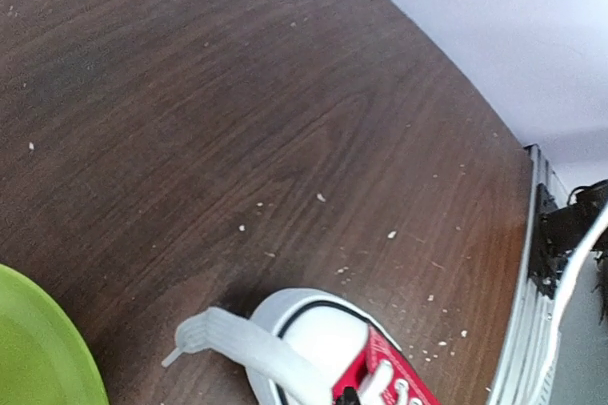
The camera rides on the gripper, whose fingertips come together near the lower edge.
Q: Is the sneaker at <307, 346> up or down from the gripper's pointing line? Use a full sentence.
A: To aim directly at the sneaker at <307, 346>, the end effector must shift, in its own frame, down.
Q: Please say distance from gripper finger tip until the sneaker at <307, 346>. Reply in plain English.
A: Straight-line range from the fingertips to the sneaker at <307, 346>: 2.6 in.
